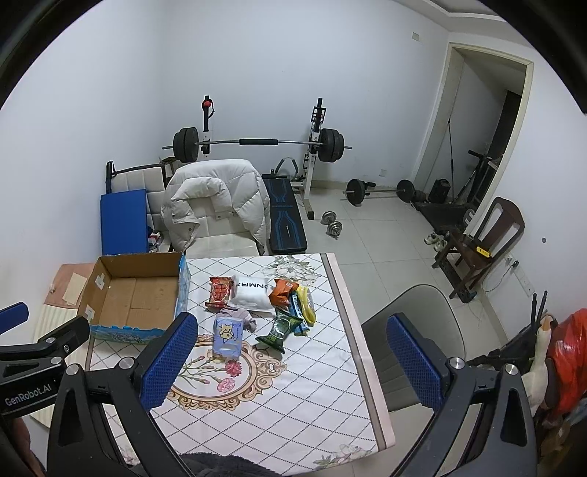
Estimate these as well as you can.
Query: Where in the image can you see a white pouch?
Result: x=251, y=292
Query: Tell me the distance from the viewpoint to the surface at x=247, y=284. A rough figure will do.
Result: 26 inches
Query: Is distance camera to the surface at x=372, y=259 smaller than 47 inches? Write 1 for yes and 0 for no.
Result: 0
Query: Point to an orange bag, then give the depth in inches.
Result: x=282, y=292, 26 inches
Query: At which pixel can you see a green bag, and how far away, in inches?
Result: x=281, y=328, 23 inches
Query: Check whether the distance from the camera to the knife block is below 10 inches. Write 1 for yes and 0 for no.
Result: knife block not found
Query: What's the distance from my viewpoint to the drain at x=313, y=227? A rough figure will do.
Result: no drain visible
